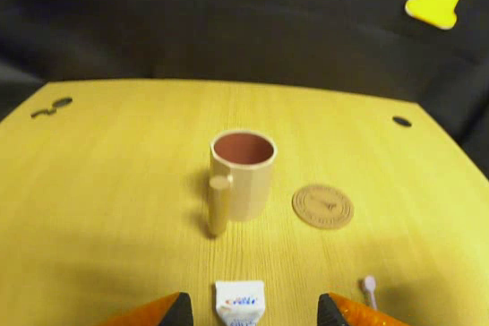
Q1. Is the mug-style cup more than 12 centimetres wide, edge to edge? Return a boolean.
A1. false

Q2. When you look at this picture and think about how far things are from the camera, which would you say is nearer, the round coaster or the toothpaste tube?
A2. the toothpaste tube

